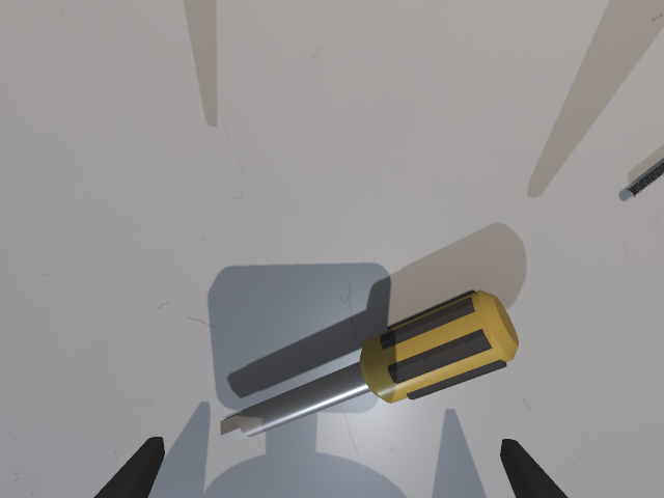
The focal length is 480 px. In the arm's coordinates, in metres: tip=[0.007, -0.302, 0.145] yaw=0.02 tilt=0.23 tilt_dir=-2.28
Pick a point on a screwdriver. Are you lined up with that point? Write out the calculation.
Screwdriver: pixel (399, 363)
Where the gripper would land: (356, 317)
Error right in the picture ≈ 0.014 m
Error up in the picture ≈ 0.001 m
Picture right, in the arm's axes = (cos(yaw), sin(yaw)) = (cos(0.02), sin(0.02)) = (1.000, 0.020)
Picture up, in the arm's axes = (-sin(yaw), cos(yaw)) = (-0.020, 1.000)
Move = error right · picture right + error up · picture up = 0.014 · (1.000, 0.020) + 0.001 · (-0.020, 1.000) = (0.014, 0.001) m
Target = tip + move = (0.007, -0.302) + (0.014, 0.001) = (0.021, -0.301) m
Length of the move = √(0.014² + 0.001²) = 0.014 m
Lined up (within 0.02 m)? 0.014 < 0.02, so yes
